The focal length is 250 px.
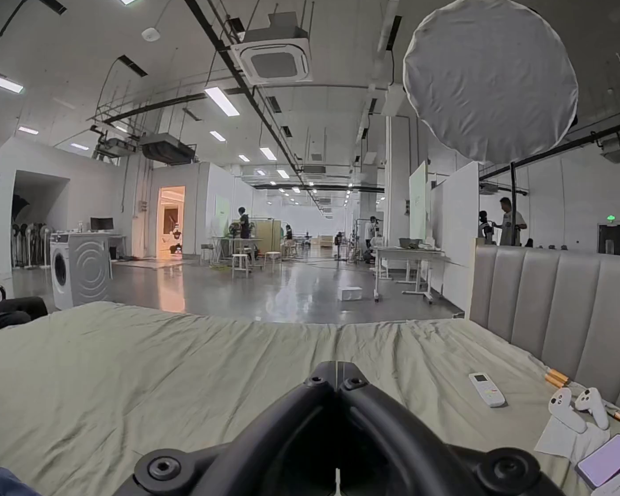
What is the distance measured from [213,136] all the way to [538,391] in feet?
28.487

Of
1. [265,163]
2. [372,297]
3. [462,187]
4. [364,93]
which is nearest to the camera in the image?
[462,187]

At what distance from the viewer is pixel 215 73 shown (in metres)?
4.212

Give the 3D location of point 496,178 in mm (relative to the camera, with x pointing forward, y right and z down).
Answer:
(7441, 6901, -2699)

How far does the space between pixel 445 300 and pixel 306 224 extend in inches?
200.56

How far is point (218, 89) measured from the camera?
12.298 feet

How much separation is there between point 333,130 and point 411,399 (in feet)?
26.643

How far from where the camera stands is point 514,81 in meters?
0.659

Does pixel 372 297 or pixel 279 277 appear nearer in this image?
pixel 372 297

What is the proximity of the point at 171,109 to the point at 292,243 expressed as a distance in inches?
213.80

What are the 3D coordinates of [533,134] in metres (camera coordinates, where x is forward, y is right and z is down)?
(0.745, 0.984, -0.535)

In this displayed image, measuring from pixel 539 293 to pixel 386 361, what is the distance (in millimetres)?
538

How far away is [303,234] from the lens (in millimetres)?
7644

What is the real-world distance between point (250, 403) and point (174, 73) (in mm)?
6305

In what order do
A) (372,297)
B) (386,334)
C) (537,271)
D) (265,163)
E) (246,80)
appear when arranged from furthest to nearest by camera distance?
(265,163)
(246,80)
(372,297)
(386,334)
(537,271)

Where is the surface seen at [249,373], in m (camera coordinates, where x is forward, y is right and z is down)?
(0.600, -0.167, 0.326)

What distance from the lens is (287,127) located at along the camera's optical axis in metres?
7.538

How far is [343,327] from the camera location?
970 mm

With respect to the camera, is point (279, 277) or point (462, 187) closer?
point (462, 187)

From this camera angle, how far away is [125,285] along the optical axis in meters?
3.678

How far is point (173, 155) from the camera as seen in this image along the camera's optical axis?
20.909 ft

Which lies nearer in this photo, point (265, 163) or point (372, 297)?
point (372, 297)

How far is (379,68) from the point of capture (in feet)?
13.044
